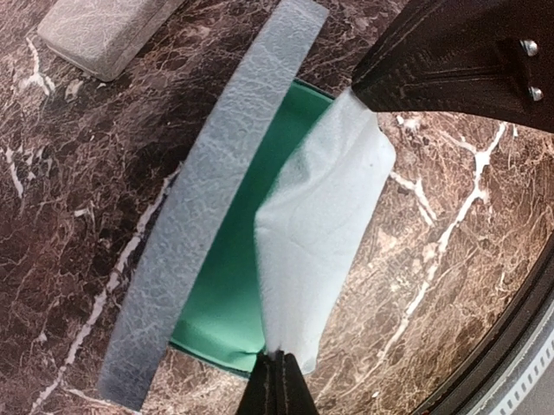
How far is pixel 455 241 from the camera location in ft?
0.576

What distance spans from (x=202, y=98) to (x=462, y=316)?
0.229 meters

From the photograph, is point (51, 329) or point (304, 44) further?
point (51, 329)

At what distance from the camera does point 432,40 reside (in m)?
0.064

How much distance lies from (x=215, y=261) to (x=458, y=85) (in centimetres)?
14.1

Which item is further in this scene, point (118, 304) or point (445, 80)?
point (118, 304)

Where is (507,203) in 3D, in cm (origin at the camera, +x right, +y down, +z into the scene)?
(18.7, -0.4, 18.2)

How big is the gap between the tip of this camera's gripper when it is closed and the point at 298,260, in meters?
0.046

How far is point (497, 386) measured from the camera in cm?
17.4

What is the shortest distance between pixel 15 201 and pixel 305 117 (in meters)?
0.198

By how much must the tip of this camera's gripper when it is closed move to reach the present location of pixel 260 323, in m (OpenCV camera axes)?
(-0.007, 0.011, 0.067)

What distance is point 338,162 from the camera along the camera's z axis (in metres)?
0.126

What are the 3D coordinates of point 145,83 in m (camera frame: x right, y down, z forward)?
(-0.076, -0.077, 0.160)

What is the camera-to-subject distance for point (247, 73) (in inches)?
3.19

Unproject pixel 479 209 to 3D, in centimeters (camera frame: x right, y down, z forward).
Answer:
(15.3, 0.1, 17.9)

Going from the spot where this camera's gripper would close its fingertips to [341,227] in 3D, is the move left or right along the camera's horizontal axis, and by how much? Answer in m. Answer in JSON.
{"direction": "right", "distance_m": 0.031}

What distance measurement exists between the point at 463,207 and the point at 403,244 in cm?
5.7

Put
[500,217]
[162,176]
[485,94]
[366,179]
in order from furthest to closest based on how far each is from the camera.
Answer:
[500,217] > [162,176] > [366,179] > [485,94]

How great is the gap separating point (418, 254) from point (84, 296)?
0.211m

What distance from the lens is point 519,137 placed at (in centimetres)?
18.6

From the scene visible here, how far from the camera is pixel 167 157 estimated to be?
160 mm

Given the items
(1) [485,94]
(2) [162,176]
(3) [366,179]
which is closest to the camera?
(1) [485,94]

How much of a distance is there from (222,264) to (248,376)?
0.064 meters

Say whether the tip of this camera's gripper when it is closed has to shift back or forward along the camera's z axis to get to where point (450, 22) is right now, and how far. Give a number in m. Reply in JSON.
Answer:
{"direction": "back", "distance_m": 0.036}

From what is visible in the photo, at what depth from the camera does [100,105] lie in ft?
0.516

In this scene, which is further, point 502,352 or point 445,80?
point 502,352

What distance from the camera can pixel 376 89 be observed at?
3.64 inches
